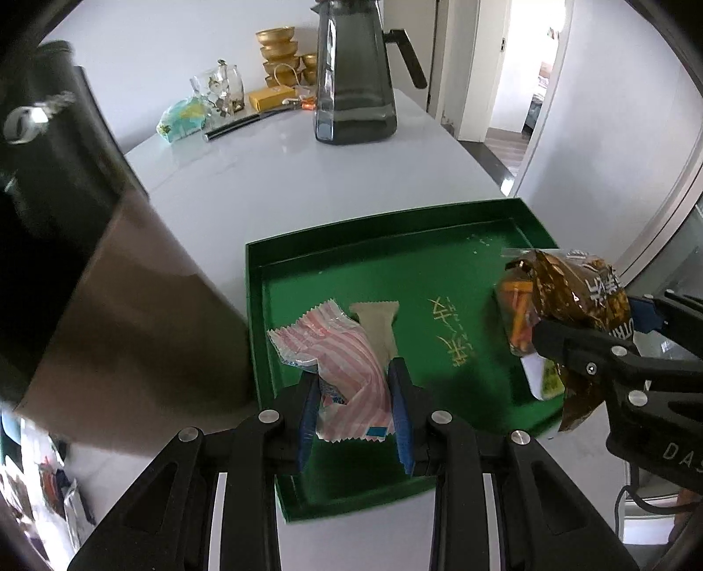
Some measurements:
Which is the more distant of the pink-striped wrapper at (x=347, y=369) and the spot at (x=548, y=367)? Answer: The spot at (x=548, y=367).
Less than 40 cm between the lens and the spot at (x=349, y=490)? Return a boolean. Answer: True
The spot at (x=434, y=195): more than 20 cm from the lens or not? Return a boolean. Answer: True
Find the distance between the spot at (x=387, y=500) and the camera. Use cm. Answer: 12.8 cm.
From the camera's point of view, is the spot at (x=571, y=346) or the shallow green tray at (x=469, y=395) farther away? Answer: The shallow green tray at (x=469, y=395).
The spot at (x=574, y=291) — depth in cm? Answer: 8.5 cm.
